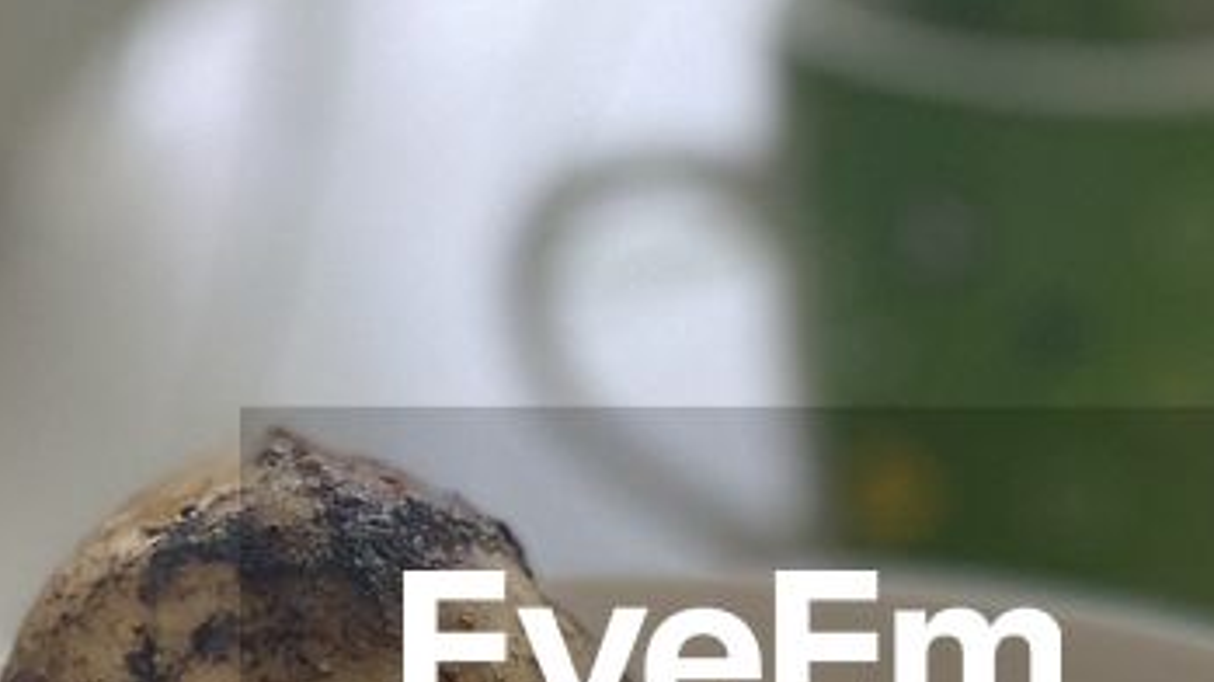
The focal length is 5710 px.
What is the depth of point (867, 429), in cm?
78.3
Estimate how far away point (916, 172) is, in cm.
76.2
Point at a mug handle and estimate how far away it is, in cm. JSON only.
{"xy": [561, 332], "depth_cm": 82.1}
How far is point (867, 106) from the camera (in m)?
0.763
